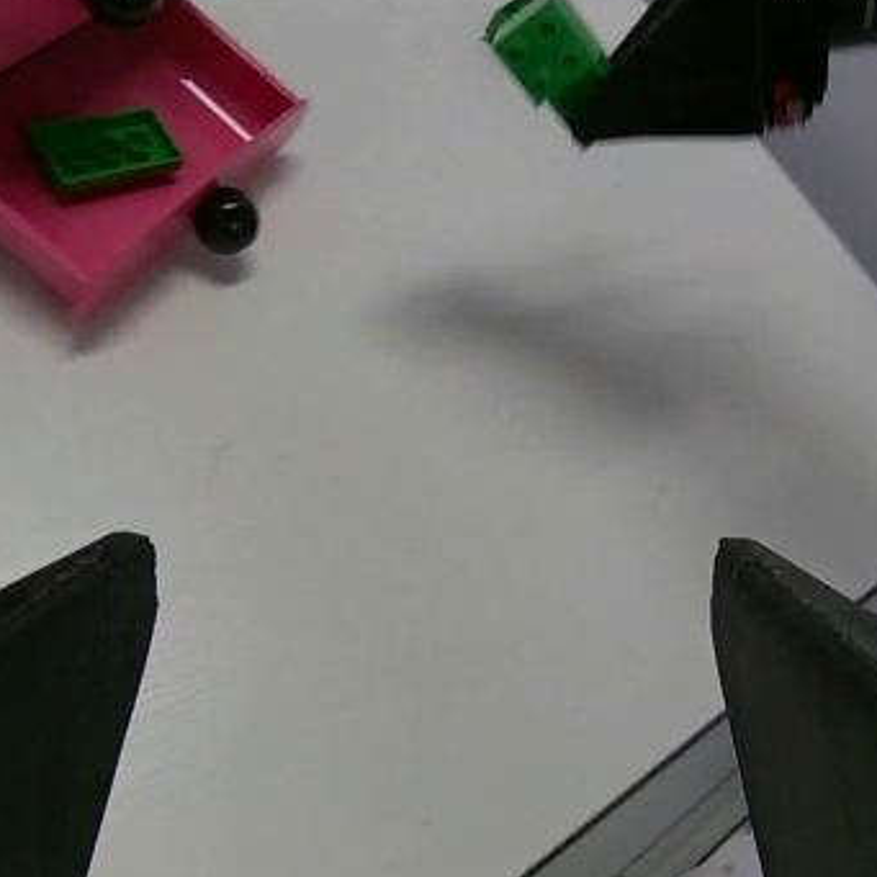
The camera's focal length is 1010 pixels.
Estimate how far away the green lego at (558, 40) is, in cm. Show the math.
Physical size: about 3.6 cm
Endpoints: (512, 77), (583, 21)
Size in pixels = sqrt((583 - 512)^2 + (77 - 21)^2) = 90 px
Distance = focal length * physical size / size in pixels = 1010 * 3.6 / 90 = 40.4 cm
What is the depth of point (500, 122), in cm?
64.3
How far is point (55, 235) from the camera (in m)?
0.431
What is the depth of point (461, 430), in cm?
49.5
